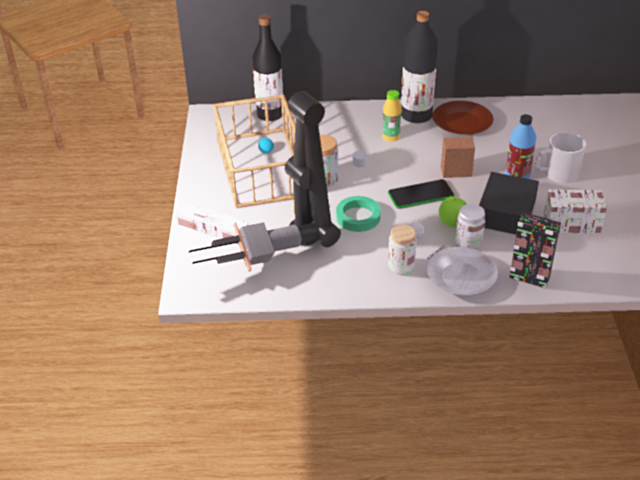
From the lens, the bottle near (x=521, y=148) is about 7.6 feet away.
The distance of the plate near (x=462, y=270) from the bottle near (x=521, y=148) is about 1.3 feet.
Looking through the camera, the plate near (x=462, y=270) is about 7.0 feet away.
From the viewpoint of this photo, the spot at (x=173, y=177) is 12.4 feet away.
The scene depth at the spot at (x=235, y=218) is 7.3 feet.
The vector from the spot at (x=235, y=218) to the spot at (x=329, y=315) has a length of 1.2 feet.
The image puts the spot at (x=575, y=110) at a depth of 8.6 feet.
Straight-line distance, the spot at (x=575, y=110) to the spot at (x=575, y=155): 1.1 feet.
